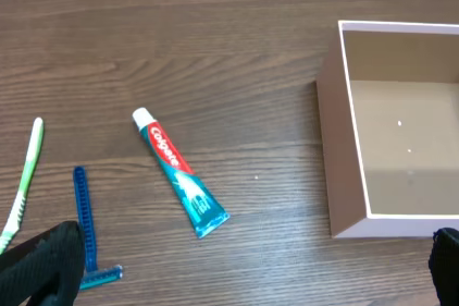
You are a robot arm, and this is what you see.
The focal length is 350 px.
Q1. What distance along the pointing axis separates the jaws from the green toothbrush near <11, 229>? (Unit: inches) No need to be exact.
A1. 7 inches

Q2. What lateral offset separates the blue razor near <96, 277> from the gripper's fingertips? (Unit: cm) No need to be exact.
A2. left 14 centimetres

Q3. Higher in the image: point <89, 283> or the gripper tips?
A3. the gripper tips

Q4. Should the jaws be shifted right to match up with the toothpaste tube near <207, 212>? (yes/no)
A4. no

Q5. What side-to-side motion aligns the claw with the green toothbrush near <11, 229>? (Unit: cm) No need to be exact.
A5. left 23 centimetres

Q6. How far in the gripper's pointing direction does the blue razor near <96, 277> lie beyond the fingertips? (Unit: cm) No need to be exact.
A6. 14 centimetres

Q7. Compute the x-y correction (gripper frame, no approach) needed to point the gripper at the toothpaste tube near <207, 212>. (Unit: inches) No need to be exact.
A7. left 2 inches / down 6 inches

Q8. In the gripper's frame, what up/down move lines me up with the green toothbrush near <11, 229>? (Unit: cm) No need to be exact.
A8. down 16 centimetres

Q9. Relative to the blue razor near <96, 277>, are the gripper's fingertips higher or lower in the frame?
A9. higher

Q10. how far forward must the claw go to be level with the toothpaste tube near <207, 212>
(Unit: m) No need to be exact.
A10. 0.19 metres

